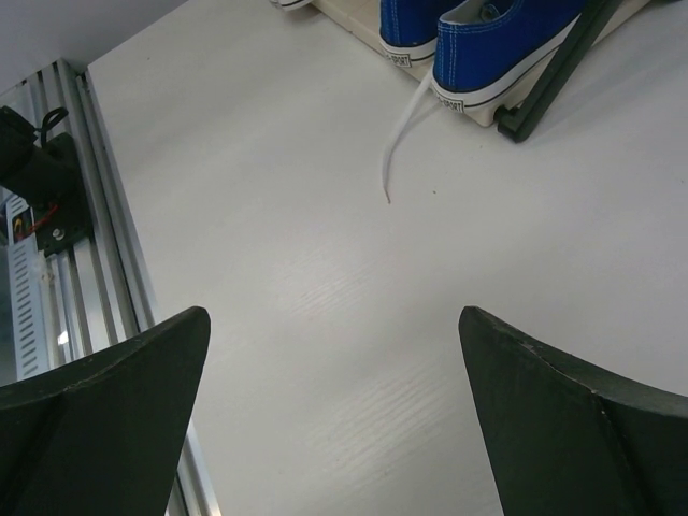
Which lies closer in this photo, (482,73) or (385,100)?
(482,73)

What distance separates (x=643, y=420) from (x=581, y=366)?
34mm

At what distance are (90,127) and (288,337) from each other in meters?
0.468

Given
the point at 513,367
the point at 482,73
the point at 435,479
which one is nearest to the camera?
the point at 513,367

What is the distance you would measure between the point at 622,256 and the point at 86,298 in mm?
518

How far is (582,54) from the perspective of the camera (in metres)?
0.338

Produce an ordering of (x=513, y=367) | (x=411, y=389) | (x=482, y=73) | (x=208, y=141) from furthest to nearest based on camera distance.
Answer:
(x=208, y=141)
(x=482, y=73)
(x=411, y=389)
(x=513, y=367)

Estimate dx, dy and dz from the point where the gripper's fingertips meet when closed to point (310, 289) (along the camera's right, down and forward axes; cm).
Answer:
(-2.7, 0.6, 23.7)

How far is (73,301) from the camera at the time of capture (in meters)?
0.460

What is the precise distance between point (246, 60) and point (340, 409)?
46.2 centimetres

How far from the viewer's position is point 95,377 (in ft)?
0.276

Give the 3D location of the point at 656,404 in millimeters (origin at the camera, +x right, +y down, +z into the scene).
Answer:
(51, 23, 68)

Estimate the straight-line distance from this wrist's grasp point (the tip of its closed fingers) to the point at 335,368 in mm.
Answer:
210

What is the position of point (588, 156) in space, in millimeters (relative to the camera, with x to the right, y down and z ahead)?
(213, -92, 364)

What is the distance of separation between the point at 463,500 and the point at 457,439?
39 millimetres

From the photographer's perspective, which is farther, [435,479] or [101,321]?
[101,321]

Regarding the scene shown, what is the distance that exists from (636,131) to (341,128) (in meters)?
0.277

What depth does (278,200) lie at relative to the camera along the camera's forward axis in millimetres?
441

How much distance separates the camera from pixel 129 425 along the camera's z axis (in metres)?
0.093

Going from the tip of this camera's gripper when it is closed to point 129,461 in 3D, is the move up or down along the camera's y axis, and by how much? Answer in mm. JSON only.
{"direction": "down", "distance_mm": 25}

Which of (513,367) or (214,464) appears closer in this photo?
(513,367)

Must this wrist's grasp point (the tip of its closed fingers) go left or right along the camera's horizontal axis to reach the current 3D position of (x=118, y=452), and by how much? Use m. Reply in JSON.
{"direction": "left", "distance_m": 0.044}

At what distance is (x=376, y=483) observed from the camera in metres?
0.303

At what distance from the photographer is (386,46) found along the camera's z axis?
0.419 meters

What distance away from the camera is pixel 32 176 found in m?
0.491

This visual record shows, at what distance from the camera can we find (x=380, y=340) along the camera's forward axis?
0.347 m

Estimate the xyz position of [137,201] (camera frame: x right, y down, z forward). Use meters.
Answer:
(-0.248, -0.072, 0.502)
